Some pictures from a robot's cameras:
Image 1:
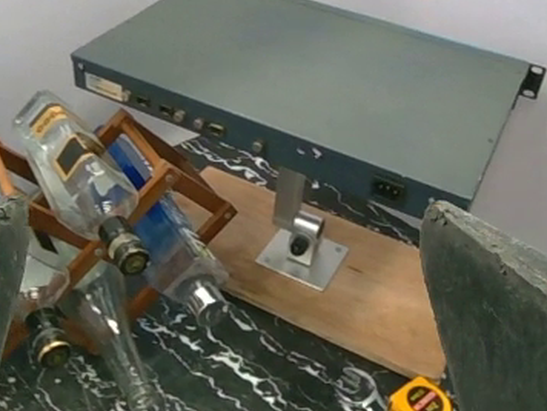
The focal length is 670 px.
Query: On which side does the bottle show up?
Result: left
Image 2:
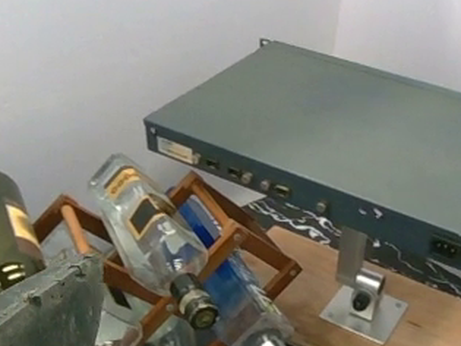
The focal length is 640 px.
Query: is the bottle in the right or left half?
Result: left
